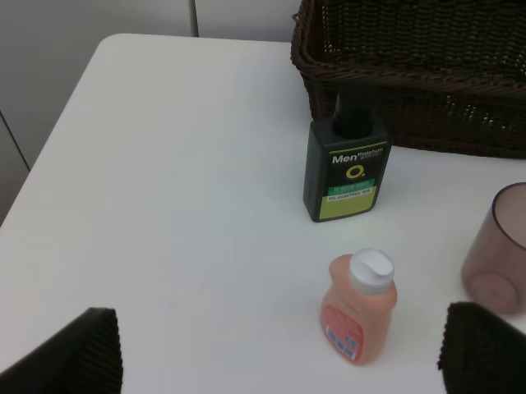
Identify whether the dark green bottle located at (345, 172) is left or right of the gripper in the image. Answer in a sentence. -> For alignment with the dark green bottle located at (345, 172), the direction of travel is right.
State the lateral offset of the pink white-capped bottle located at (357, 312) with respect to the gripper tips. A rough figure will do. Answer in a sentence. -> The off-center distance of the pink white-capped bottle located at (357, 312) from the gripper centerline is 67 millimeters to the right.
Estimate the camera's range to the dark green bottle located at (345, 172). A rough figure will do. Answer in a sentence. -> In this image, the depth of the dark green bottle located at (345, 172) is roughly 478 millimeters.
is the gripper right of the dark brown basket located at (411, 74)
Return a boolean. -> False
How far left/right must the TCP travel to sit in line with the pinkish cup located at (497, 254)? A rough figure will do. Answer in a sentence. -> The left/right gap between the gripper fingers and the pinkish cup located at (497, 254) measures 184 millimeters to the right.
